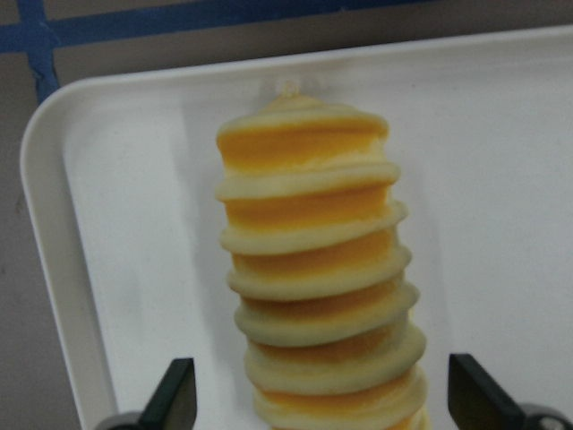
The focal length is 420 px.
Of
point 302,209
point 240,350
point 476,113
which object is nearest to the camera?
point 302,209

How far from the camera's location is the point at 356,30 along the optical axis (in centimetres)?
15.9

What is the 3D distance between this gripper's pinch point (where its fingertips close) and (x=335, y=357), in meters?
0.03

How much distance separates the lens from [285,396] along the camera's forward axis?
0.14m

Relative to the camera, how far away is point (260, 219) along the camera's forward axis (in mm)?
138

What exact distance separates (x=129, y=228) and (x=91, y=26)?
8.1cm

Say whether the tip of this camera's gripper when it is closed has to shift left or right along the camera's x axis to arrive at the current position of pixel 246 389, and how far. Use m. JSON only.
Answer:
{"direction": "left", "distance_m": 0.031}

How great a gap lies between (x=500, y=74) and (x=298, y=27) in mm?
79

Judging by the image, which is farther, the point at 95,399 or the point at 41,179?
the point at 95,399

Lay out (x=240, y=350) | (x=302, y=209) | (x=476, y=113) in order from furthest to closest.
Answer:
(x=240, y=350)
(x=476, y=113)
(x=302, y=209)

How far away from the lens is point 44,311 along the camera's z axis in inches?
7.47

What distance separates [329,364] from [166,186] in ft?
0.31

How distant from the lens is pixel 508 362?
0.18 m

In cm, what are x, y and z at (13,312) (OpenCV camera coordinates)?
(-12.6, 4.5, 19.0)

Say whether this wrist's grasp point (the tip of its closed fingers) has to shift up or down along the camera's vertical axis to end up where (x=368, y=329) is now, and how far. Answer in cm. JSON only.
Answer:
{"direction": "up", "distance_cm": 2.1}

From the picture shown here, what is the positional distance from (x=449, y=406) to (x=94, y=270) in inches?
5.98

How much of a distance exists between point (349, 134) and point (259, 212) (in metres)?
0.04

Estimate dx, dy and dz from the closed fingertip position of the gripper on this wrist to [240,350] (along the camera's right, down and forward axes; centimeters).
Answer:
(-3.3, 0.4, 2.8)

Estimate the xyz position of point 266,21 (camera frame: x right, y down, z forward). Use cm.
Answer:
(-0.8, -7.4, 15.9)

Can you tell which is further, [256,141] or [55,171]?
[55,171]

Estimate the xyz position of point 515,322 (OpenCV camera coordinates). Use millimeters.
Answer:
(98, 46, 179)

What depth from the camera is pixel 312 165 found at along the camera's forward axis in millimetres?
136

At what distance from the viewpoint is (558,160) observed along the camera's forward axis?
164mm

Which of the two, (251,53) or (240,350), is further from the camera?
(240,350)

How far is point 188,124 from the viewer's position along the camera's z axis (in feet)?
0.55

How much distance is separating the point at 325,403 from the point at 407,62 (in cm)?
12.6

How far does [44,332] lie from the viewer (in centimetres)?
19.2
